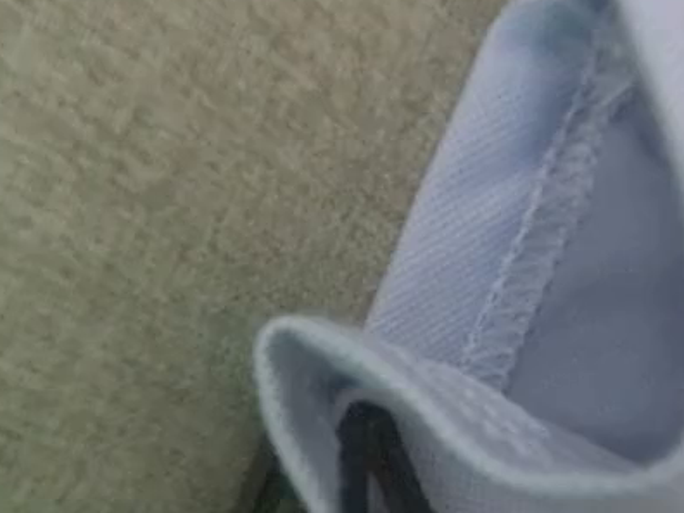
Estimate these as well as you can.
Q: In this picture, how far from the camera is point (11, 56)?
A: 78 mm
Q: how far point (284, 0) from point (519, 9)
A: 28 mm
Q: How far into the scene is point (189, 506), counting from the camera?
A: 83 mm
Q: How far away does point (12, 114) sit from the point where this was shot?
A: 77 mm
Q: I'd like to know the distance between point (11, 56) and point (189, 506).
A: 45 mm
